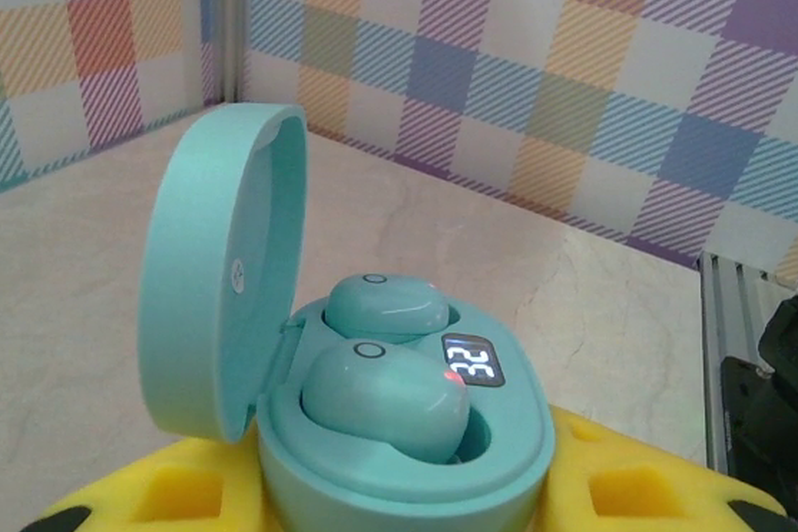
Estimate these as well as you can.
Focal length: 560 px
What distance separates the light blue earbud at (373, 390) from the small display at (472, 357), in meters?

0.023 m

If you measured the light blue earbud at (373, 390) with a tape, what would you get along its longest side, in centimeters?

2.0 cm

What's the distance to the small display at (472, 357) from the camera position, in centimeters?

8.3 cm

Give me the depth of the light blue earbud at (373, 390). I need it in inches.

2.5 in

